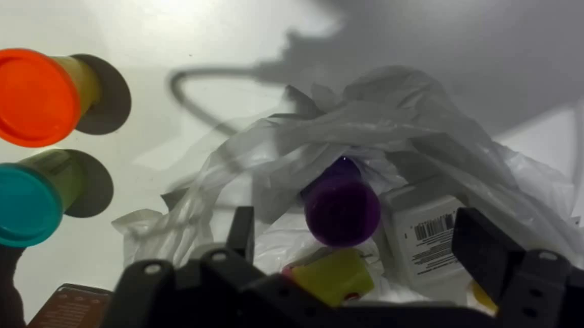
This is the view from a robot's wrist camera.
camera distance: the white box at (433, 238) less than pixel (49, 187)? No.
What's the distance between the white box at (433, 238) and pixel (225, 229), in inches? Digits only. 5.6
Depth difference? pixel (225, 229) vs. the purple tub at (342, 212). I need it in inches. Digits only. 1.5
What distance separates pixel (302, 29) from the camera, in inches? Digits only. 9.4
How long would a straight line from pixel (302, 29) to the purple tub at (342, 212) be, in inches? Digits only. 4.6
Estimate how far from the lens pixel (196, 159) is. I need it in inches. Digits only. 10.3
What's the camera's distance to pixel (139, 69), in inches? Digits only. 9.4
